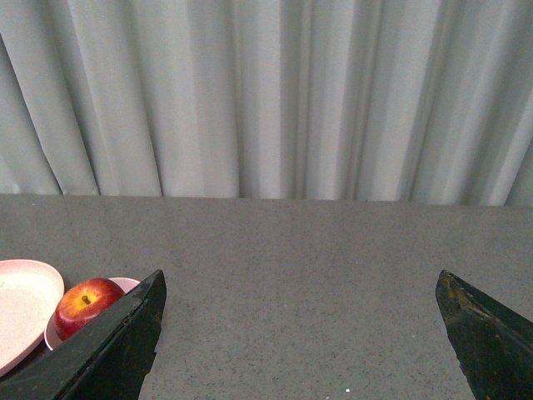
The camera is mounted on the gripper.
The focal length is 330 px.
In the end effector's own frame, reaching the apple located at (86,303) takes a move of 0.203 m to the left, 0.201 m down and 0.177 m forward.
